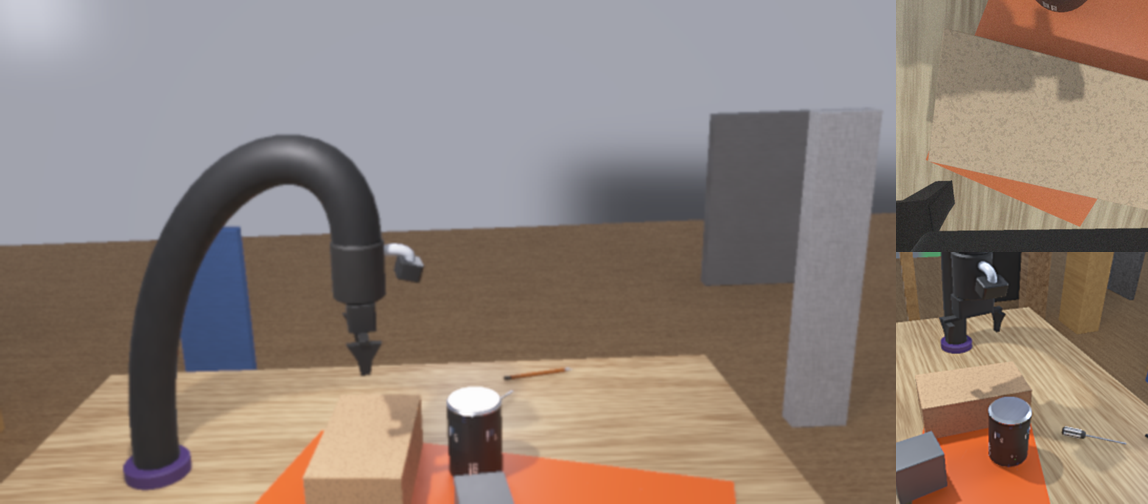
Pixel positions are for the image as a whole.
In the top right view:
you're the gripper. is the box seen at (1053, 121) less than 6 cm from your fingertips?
no

